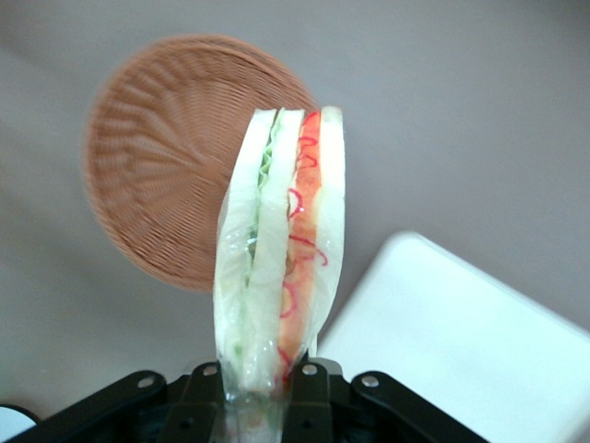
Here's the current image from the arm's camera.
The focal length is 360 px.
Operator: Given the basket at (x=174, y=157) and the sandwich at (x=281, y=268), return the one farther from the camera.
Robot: The basket.
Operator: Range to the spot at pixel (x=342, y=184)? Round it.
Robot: Approximately 6 inches.
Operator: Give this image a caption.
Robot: A gripper holding a wrapped sandwich near a wicker basket.
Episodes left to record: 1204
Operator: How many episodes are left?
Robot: 1204 episodes
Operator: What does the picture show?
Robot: A black gripper holds a wrapped sandwich above a grey surface with a round woven basket and a white, round-cornered flat object.
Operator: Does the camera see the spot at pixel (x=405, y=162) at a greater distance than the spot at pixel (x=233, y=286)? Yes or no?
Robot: Yes.
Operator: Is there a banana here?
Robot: No, there isn't.
